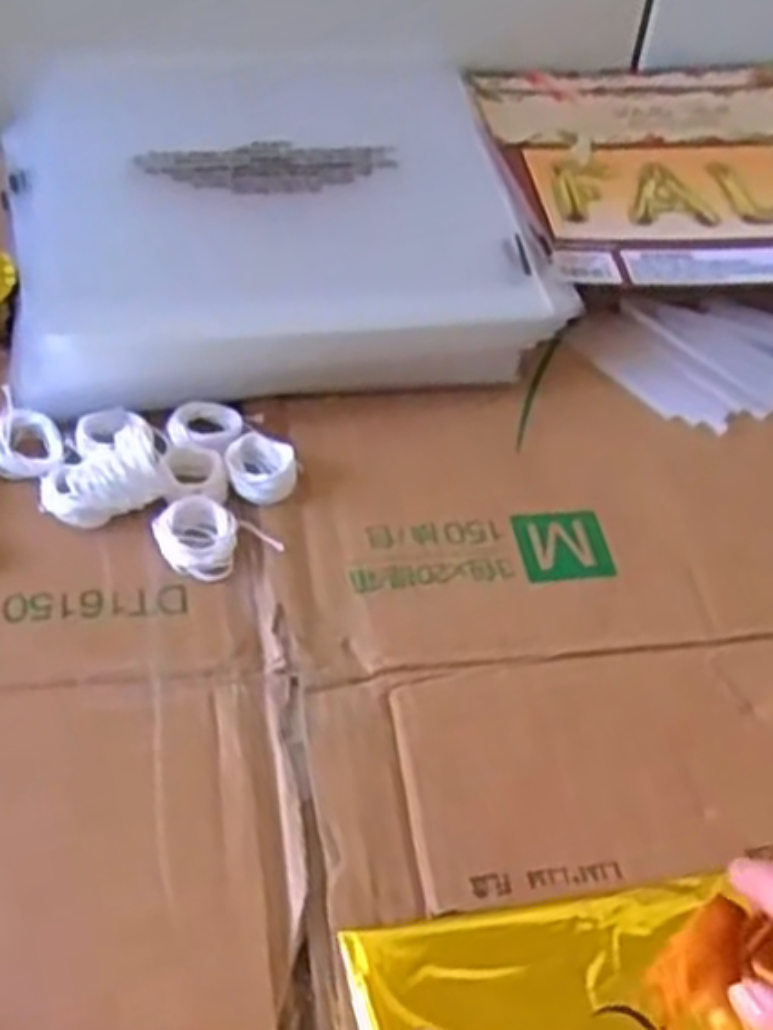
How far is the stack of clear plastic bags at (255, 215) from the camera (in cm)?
57.7
